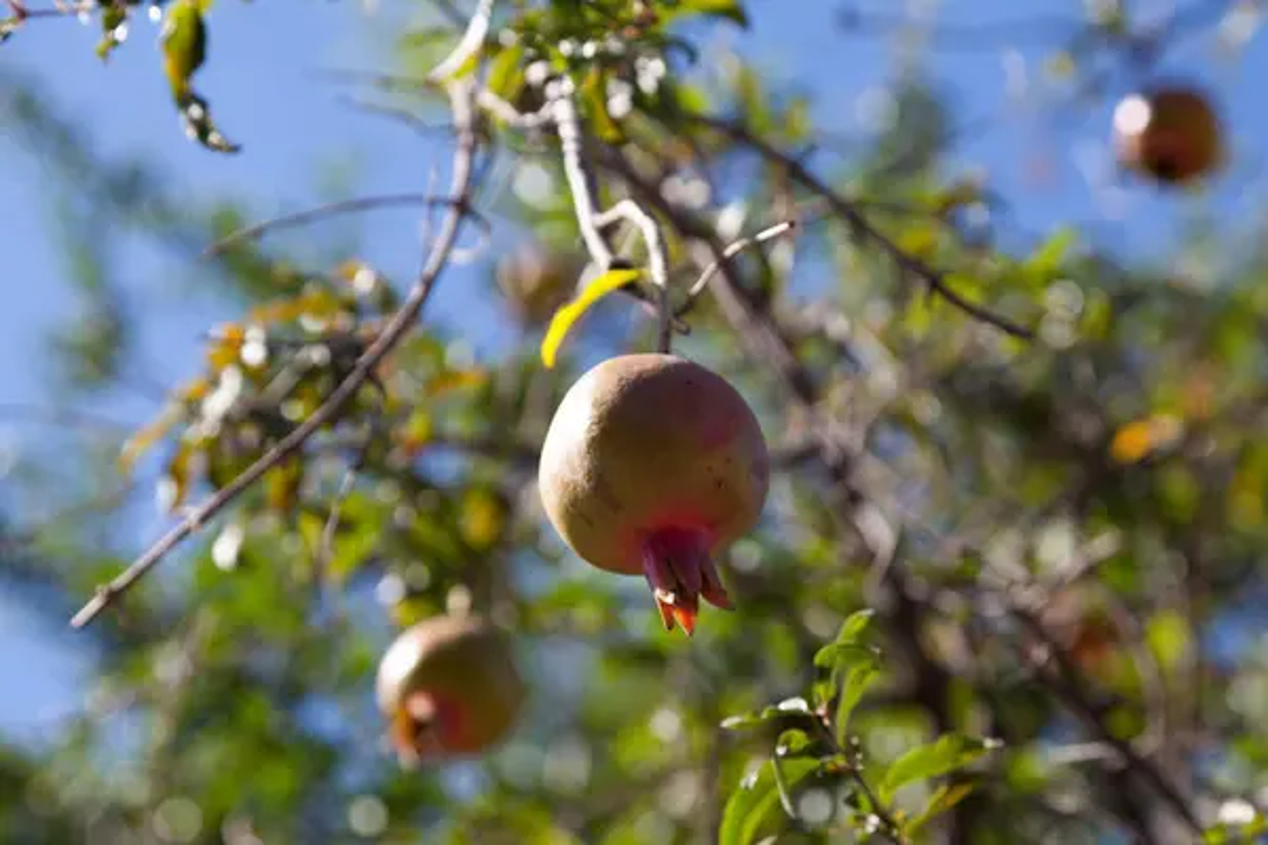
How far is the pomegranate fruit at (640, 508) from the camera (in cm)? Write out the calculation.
Endpoints: (667, 354), (667, 628)
Real span ≈ 10.8 cm
Apparent span = 628 − 354 = 274 px
Focal length ≈ 3450 px
Distance = focal length × real span / apparent span = 3450 × 10.8 / 274 = 136.0 cm
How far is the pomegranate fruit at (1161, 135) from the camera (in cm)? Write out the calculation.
Endpoints: (1114, 135), (1222, 135)
Real span ≈ 7.7 cm
Apparent span = 1222 − 1114 = 108 px
Distance = focal length × real span / apparent span = 3450 × 7.7 / 108 = 246.0 cm
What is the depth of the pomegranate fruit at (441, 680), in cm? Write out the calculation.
Endpoints: (447, 614), (447, 757)
Real span ≈ 7.2 cm
Apparent span = 757 − 614 = 143 px
Distance = focal length × real span / apparent span = 3450 × 7.2 / 143 = 173.7 cm
